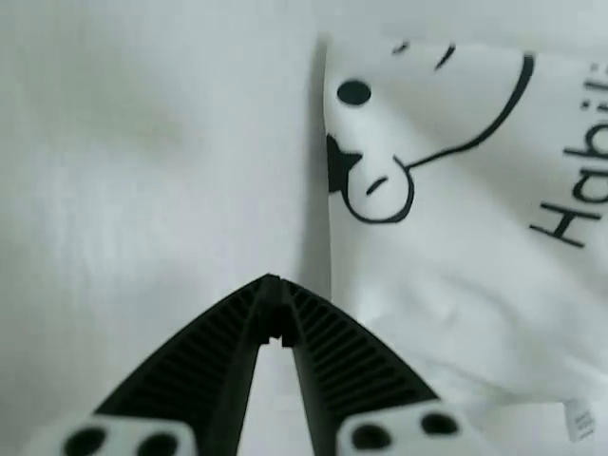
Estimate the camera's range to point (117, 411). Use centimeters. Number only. 7.9
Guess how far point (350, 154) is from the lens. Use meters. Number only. 0.170
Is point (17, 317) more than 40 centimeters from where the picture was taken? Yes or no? no
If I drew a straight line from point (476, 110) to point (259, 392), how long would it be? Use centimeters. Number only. 16.1
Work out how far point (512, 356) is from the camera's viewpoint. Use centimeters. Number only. 20.2
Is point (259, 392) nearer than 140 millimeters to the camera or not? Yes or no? no
